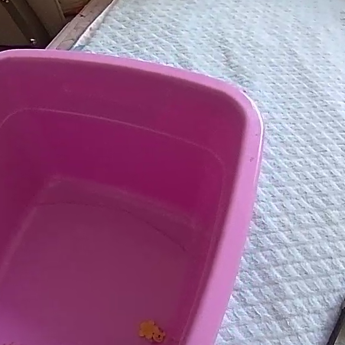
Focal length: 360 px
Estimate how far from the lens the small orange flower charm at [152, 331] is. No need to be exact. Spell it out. thirty-four centimetres
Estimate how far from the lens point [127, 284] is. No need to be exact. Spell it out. thirty-seven centimetres
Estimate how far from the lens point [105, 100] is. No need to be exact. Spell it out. thirty-one centimetres
